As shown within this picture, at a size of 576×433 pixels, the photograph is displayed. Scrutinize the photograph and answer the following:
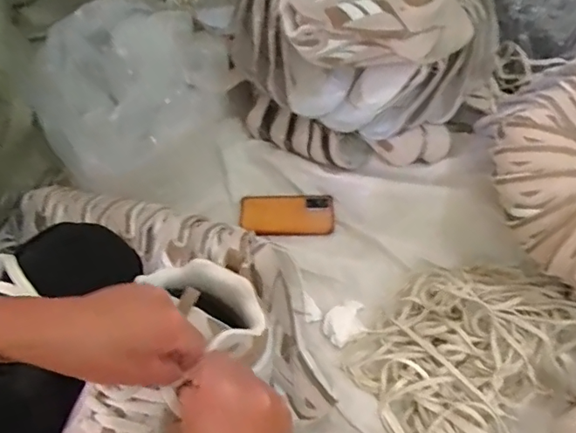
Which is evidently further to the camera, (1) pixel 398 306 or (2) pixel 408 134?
(2) pixel 408 134

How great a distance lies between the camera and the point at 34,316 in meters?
0.293

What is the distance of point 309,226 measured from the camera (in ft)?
2.950

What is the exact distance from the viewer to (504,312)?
0.722 meters

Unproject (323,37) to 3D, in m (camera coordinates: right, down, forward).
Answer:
(0.052, -0.263, 0.739)

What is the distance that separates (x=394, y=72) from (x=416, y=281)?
0.353 m

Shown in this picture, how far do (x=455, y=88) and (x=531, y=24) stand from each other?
0.271 meters

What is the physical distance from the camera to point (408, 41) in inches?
28.18

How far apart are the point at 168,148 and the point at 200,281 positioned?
0.493 meters

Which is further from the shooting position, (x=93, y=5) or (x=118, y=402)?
(x=93, y=5)

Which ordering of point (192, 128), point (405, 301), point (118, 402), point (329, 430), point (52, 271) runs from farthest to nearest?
point (192, 128)
point (405, 301)
point (329, 430)
point (52, 271)
point (118, 402)

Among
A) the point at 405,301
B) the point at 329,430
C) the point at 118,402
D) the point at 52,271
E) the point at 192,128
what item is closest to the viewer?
the point at 118,402

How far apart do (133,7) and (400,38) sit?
1.658 feet

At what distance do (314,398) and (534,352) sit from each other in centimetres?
32.0

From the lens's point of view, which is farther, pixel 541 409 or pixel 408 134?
pixel 408 134

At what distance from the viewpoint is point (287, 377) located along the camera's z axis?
59.1cm

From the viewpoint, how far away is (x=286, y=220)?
0.901 m

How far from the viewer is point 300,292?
79.1 centimetres

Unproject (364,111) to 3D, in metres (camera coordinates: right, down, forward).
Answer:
(0.131, -0.181, 0.868)

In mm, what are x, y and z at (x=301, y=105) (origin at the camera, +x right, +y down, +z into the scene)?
(24, -195, 885)

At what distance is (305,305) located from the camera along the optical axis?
0.800m

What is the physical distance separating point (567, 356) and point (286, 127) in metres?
0.577

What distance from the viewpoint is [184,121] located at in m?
0.836
